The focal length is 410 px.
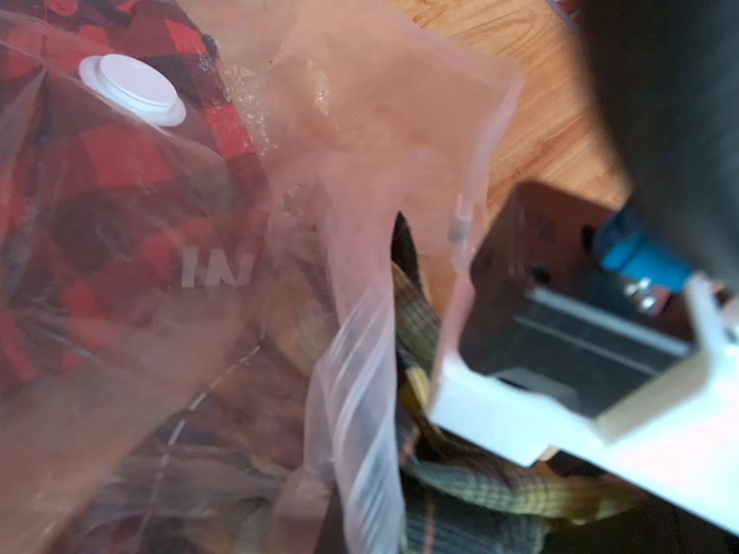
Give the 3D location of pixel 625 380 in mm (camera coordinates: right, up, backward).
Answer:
(50, -19, -84)

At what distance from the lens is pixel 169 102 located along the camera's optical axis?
0.797 ft

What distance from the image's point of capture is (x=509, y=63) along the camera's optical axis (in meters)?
0.406

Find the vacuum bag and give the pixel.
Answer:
[336, 136]

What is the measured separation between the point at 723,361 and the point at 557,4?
1.663ft

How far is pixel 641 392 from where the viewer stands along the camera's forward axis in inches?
3.29

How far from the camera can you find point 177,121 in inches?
9.71

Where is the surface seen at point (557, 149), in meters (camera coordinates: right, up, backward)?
(0.173, 0.111, -0.390)

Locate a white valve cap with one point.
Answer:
[133, 90]

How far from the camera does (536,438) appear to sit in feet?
0.323

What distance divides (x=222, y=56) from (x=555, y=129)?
0.987 ft

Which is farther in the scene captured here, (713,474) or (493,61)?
(493,61)

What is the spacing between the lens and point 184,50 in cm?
27.6

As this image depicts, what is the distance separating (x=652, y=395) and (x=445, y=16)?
417 mm

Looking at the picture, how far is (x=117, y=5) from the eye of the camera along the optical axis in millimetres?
267

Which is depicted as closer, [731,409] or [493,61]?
[731,409]

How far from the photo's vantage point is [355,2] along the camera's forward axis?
37.7cm

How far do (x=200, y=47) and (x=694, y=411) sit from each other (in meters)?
0.324
